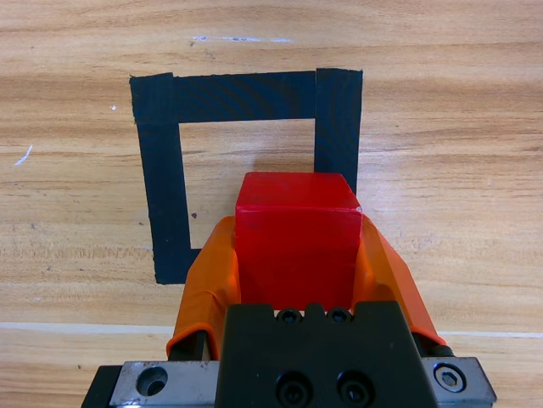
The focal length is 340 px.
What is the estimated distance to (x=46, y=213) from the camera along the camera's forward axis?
0.17 m

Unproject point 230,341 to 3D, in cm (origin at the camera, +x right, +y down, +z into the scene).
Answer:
(-0.9, 2.9, 7.1)

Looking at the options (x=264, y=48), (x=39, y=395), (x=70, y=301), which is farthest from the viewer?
(x=39, y=395)

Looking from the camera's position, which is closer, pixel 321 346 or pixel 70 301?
pixel 321 346

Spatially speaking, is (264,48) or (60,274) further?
(60,274)

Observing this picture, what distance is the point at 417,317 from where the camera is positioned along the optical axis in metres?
0.09

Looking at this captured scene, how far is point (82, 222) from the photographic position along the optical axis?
0.558ft

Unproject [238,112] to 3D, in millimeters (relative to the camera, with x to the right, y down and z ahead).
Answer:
(-14, -42, 150)

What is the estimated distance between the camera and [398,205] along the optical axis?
6.22 inches

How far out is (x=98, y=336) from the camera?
190 mm

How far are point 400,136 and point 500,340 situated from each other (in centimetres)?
12.4

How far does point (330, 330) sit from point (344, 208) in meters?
0.04

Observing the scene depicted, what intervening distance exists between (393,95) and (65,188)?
162 millimetres

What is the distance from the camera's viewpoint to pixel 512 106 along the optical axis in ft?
0.47

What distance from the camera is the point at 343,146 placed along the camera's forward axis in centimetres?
15.2

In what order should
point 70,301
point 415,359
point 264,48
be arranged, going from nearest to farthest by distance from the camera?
point 415,359, point 264,48, point 70,301

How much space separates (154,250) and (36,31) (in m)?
0.11

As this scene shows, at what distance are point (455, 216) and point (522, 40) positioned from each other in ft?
0.25

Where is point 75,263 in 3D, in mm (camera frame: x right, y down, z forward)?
(-104, 30, 177)

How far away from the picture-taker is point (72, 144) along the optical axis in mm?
159

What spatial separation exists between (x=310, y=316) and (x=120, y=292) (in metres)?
0.14

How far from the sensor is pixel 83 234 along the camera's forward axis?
0.17m

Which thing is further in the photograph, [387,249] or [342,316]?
[387,249]
